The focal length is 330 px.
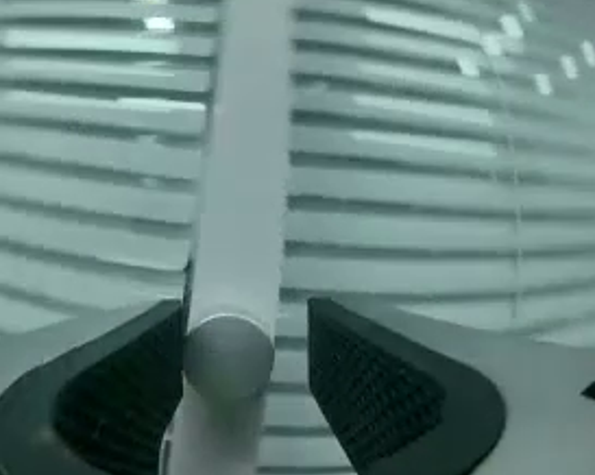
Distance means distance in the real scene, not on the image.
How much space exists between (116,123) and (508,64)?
287mm

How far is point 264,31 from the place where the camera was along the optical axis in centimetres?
11.3

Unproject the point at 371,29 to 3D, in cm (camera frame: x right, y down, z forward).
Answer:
(5.5, -13.5, 19.1)

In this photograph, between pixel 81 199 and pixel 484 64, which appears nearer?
pixel 81 199

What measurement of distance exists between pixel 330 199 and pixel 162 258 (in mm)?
94

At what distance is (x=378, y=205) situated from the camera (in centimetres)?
19.0

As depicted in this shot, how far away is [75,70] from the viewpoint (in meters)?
0.145

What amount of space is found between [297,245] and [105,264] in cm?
9.9

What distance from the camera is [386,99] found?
0.193 metres

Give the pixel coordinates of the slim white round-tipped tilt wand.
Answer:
(229, 242)

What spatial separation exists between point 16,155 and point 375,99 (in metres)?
0.219

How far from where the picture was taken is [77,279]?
0.487ft

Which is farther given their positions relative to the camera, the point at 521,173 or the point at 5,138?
the point at 521,173

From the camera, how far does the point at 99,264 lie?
0.495 feet

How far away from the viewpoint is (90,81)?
0.147m

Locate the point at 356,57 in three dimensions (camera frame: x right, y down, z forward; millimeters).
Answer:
(41, -111, 188)

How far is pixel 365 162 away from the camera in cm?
18.8
